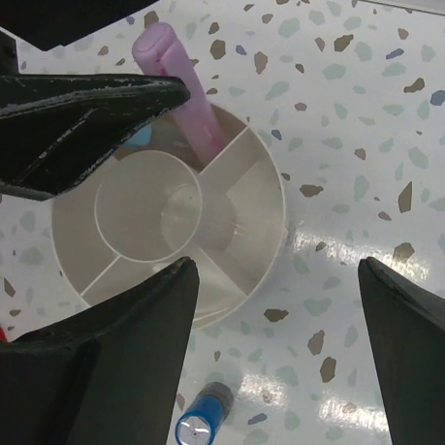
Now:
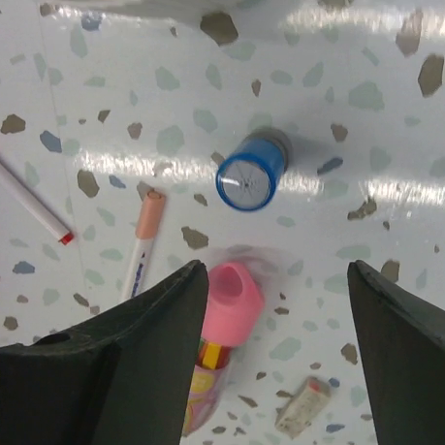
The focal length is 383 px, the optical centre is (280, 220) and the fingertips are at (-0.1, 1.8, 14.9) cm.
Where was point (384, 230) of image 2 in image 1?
out of view
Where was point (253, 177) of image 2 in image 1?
[199, 429]
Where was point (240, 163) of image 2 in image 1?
[193, 418]
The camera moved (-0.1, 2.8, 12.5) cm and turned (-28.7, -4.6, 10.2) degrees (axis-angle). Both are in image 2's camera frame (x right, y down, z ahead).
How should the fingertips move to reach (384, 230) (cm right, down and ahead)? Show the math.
In image 1: out of view, so can't triangulate
Estimated depth ≈ 23.3 cm
Right of the camera = (x − centre x) × depth / focal length = (384 − 280) × 23.3 / 383 = 6.3 cm
Down from the camera = (y − centre y) × depth / focal length = (230 − 220) × 23.3 / 383 = 0.6 cm
From the fingertips = (right, down, depth) − fingertips = (6.3, 0.6, 23.3) − (-0.1, 1.8, 14.9) = (6.4, -1.2, 8.4) cm
Between the fingers? no
